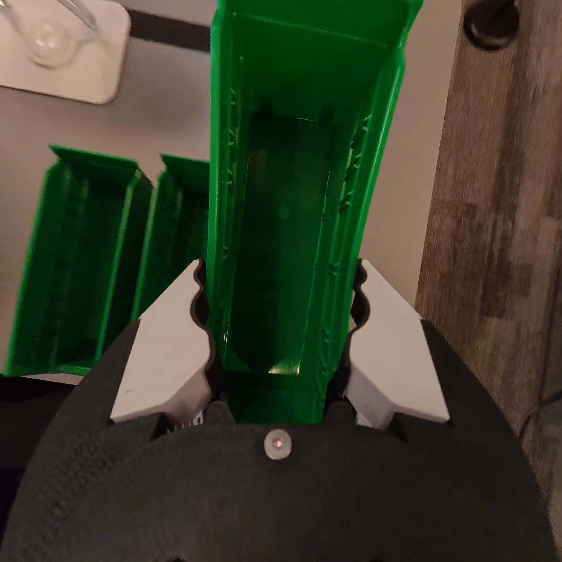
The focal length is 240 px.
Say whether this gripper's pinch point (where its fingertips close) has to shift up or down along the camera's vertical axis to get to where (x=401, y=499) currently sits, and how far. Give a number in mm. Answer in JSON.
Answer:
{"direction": "down", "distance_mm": 54}

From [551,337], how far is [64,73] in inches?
72.39

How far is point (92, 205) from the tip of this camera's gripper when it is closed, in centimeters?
34.9

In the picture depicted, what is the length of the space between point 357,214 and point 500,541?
12.9cm

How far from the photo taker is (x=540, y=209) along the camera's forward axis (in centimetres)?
109.1

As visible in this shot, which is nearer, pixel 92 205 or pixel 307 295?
pixel 307 295

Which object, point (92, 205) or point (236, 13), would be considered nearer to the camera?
point (236, 13)

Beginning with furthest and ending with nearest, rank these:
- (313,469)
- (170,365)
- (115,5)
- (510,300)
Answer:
(510,300) → (115,5) → (170,365) → (313,469)

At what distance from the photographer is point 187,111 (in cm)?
38.8

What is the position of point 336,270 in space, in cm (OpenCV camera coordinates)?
(3.8, -0.7, 16.0)

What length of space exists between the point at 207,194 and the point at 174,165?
0.251 feet

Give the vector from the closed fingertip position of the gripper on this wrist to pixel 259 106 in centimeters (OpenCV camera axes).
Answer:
(-1.9, -13.4, 4.8)

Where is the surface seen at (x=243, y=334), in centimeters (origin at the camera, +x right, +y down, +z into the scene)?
(-3.5, 4.9, 21.7)

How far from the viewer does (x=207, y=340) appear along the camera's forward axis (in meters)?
0.078

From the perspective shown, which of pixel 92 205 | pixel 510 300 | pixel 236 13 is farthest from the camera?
pixel 510 300

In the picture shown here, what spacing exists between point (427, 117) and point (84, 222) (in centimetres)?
56.4

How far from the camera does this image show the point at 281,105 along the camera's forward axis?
0.648 ft

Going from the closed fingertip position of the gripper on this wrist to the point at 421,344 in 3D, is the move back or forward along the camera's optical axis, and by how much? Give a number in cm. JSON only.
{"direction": "back", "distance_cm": 7.4}

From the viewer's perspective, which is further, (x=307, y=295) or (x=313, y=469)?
(x=307, y=295)

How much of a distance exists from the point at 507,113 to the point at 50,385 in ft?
6.101

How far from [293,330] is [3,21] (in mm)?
668

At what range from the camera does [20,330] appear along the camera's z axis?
27.8 centimetres

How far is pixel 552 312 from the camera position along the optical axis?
1086mm

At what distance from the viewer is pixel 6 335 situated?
0.372 metres

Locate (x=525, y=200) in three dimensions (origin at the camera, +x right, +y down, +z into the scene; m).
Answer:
(1.132, -0.373, 1.090)

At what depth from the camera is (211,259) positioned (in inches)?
5.11

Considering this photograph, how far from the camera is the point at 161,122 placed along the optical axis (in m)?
0.387
